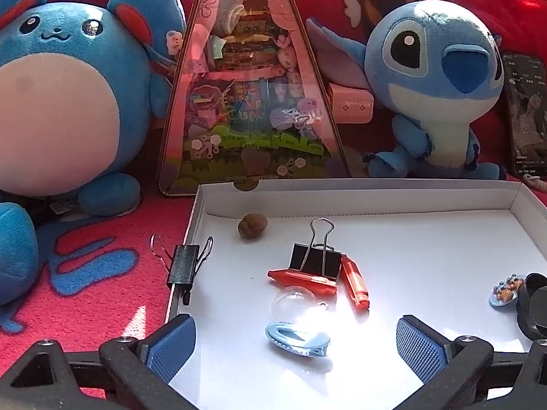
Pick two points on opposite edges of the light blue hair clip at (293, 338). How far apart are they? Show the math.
Physical size ≈ 3.6 cm
Opposite edges: (265, 330), (326, 348)
Size in pixels = √((326 - 265)² + (348 - 330)²) = 64 px
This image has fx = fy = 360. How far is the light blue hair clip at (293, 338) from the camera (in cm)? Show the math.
Depth = focal length × physical size / size in pixels = 360 × 3.6 / 64 = 20.2 cm
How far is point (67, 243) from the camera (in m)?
0.263
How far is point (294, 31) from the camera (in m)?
0.255
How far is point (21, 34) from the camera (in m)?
0.192
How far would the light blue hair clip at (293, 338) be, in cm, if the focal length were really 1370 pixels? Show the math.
Depth = focal length × physical size / size in pixels = 1370 × 3.6 / 64 = 77.1 cm
